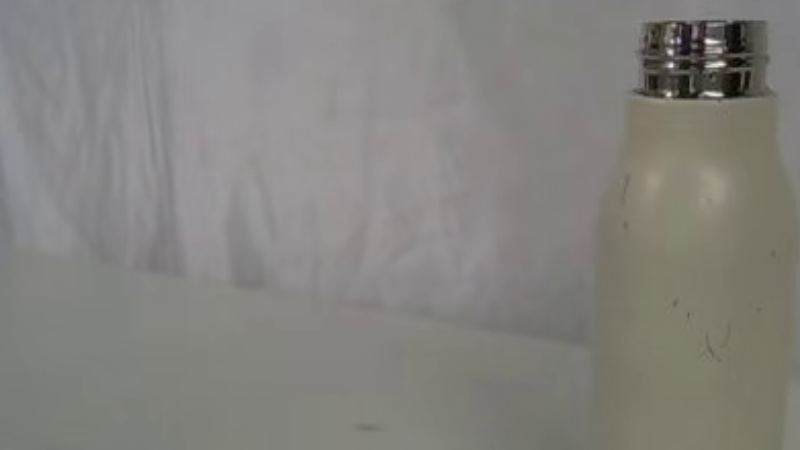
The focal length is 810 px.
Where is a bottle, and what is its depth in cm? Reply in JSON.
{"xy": [698, 211], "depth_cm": 23.9}
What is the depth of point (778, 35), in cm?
53.4
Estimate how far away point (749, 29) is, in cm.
24.0
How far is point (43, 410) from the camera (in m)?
0.51
